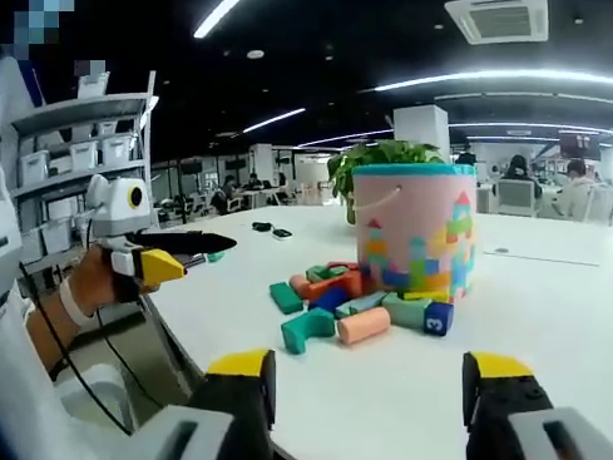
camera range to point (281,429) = 7 inches
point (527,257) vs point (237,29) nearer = Point (527,257)
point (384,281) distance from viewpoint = 14 inches
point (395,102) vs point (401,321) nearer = Point (401,321)
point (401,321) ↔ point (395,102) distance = 221 inches
